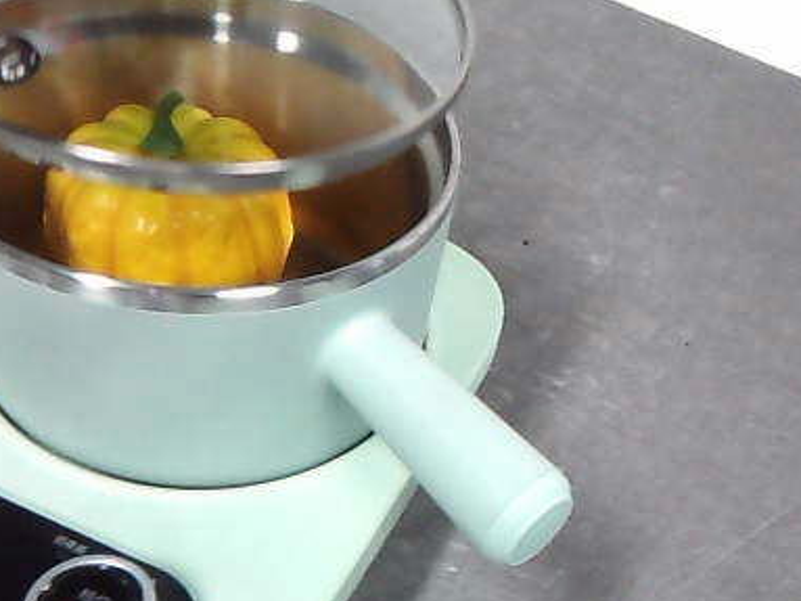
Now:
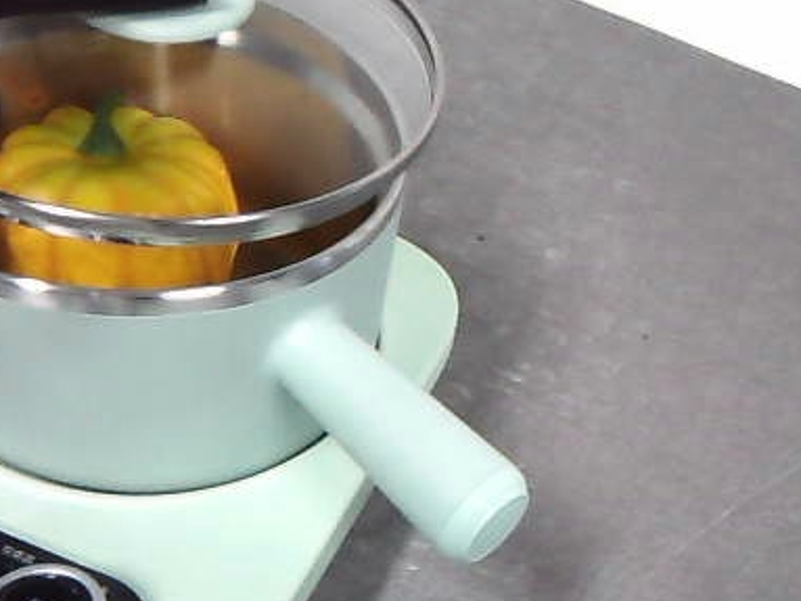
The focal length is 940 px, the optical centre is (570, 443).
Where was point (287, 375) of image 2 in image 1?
[337, 375]
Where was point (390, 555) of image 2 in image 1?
[430, 556]
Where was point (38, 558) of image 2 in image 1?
[90, 548]
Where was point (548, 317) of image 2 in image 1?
[591, 322]
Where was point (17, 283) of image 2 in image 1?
[76, 278]
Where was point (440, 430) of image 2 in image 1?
[486, 433]
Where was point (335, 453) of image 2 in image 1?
[381, 452]
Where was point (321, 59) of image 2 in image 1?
[375, 63]
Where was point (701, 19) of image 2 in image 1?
[751, 27]
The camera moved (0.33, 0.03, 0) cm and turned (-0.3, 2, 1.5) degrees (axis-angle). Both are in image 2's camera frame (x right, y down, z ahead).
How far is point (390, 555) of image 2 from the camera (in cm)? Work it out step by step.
In image 1: (430, 556)
Lens distortion: small
With the camera's turn undone = (430, 556) rotated by (0.3, -2, -1.5) degrees = (399, 556)
Shift in x = 399 − 390 = 9 px, too small to triangulate
Depth ≈ 37.1 cm
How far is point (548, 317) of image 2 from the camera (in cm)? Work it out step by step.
In image 1: (591, 322)
Lens distortion: small
With the camera's turn undone = (591, 322) rotated by (0.3, -2, -1.5) degrees = (555, 317)
Shift in x = 555 − 548 = 7 px, too small to triangulate
Depth ≈ 47.9 cm
